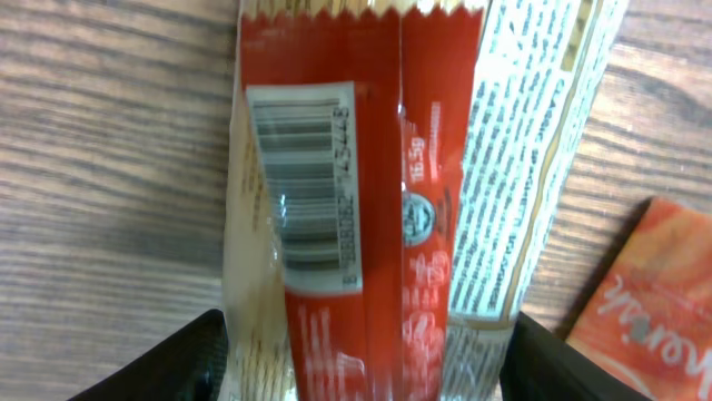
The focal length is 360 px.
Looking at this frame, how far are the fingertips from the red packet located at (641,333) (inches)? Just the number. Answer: 3.1
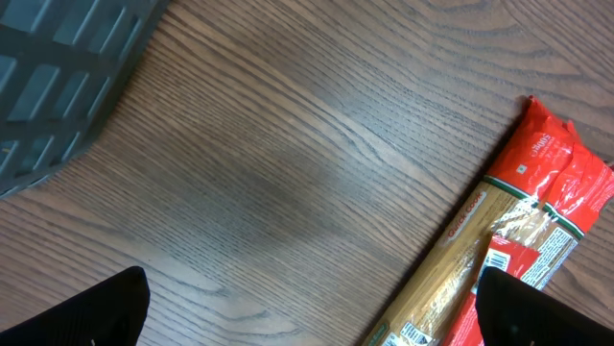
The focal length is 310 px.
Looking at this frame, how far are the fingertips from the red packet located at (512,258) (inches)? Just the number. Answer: 7.0
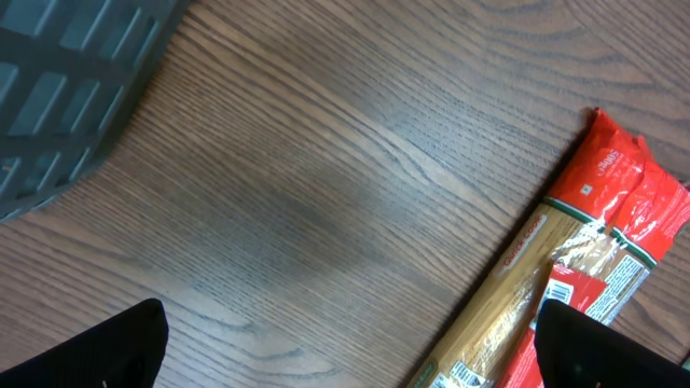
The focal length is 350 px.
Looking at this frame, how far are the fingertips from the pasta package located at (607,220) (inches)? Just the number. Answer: 7.7
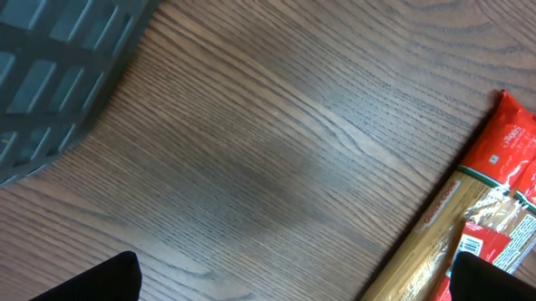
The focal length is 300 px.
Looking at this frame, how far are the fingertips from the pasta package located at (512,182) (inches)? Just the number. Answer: 7.7
